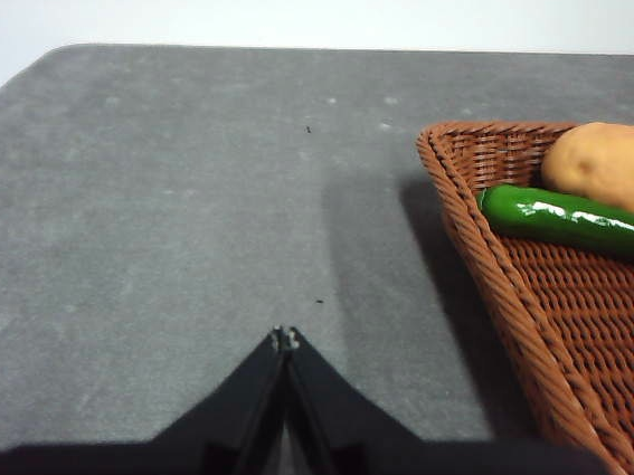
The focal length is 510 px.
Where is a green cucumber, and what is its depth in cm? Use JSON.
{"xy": [518, 212], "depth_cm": 31.8}
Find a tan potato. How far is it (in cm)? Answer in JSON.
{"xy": [587, 163], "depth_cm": 31.2}
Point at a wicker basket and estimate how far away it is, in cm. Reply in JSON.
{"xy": [560, 302], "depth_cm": 28.5}
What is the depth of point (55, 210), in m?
0.368
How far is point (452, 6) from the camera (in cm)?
68.2
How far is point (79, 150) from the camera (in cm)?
44.5
